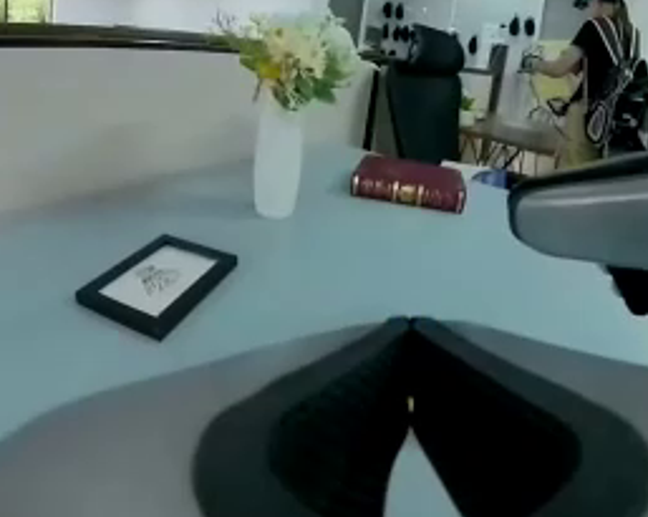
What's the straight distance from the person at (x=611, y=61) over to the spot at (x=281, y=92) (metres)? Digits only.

1.343

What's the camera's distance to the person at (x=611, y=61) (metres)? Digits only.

1.023

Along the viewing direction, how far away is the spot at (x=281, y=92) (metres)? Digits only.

0.471

